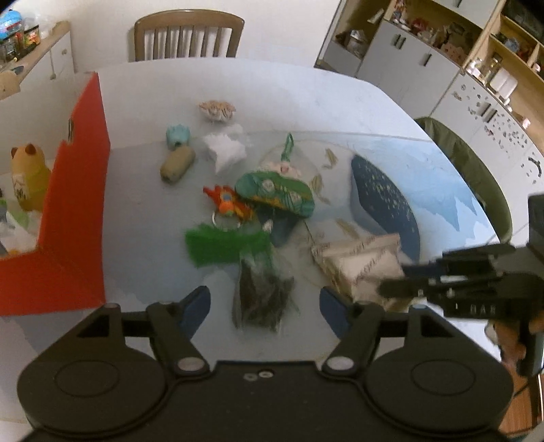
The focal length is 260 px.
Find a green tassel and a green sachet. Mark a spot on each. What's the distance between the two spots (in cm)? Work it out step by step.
Green tassel: pixel (224, 245), depth ≈ 22.4 cm
Green sachet: pixel (275, 192), depth ≈ 23.8 cm
Offset in the image plane ≈ 6.6 cm
Depth offset = 23.8 - 22.4 = 1.4 cm
Total distance = √(offset in the image plane² + depth offset²) = √(6.6² + 1.4²) = 6.7 cm
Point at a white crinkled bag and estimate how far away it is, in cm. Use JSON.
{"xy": [226, 150], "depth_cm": 27.7}
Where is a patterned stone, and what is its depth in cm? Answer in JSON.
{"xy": [217, 109], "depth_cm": 30.1}
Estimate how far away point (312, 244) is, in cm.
25.2
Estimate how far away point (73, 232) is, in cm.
13.5
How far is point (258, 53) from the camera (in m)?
0.95
